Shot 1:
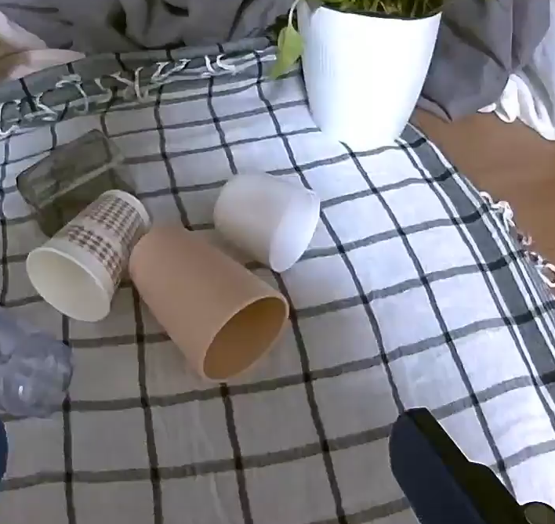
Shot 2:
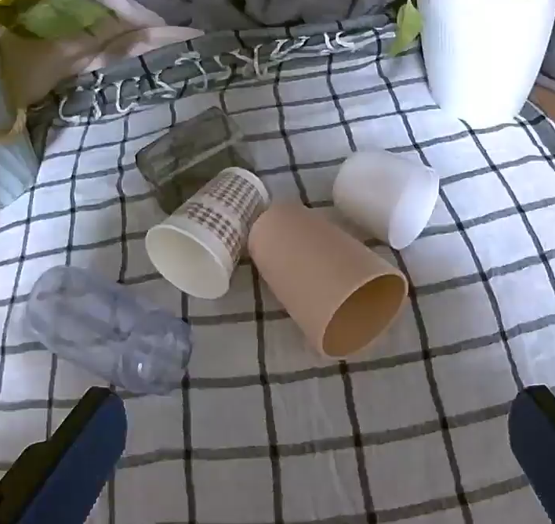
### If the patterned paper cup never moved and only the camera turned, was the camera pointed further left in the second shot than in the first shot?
yes

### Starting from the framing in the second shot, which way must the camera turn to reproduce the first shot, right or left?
right

